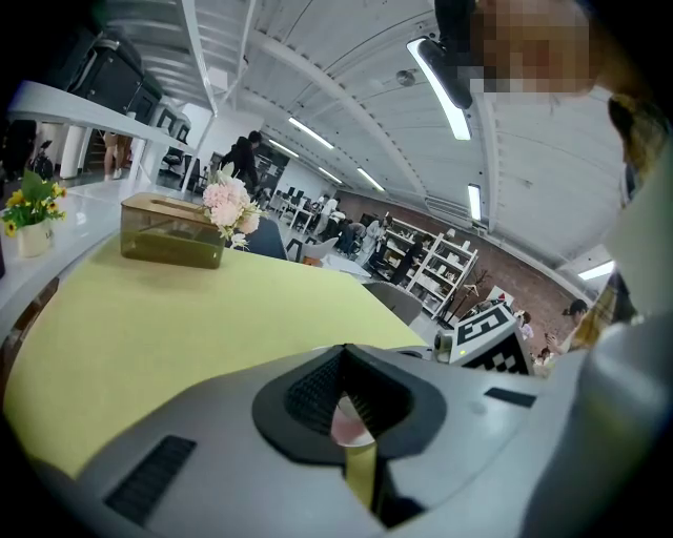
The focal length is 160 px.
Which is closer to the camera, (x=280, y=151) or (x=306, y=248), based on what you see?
(x=306, y=248)

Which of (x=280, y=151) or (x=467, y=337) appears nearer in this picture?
(x=467, y=337)

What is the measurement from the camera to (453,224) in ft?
12.42

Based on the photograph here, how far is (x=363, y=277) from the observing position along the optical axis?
2.46 meters

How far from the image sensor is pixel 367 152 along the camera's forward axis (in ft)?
11.58

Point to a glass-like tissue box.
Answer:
(169,231)

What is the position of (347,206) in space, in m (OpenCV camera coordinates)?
(0.334, -2.189, 5.562)

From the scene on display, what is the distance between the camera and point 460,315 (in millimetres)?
3292

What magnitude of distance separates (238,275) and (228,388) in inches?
12.39

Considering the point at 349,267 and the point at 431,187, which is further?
the point at 431,187

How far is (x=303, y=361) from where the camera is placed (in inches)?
3.09

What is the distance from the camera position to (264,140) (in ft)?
13.92

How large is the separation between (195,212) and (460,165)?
3.50 meters

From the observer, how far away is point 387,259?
4.77 metres

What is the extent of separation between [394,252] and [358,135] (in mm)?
3336

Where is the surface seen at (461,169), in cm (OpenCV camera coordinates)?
(223.3, -176.5, 219.2)

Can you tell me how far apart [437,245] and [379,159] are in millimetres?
2723

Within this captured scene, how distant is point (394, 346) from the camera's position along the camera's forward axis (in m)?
0.37
